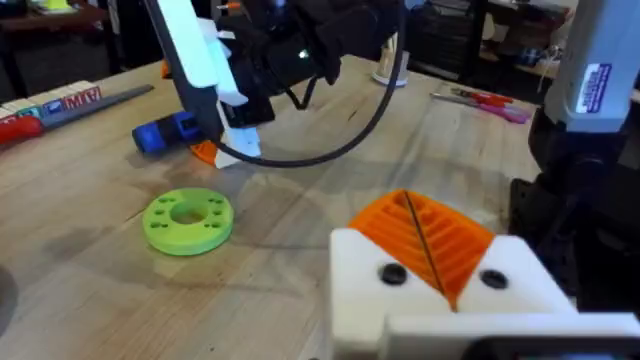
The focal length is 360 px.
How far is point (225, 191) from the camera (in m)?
0.45
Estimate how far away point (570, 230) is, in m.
0.41
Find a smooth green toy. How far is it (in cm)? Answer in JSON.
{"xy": [187, 216], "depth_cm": 39.6}
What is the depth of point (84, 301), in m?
0.31
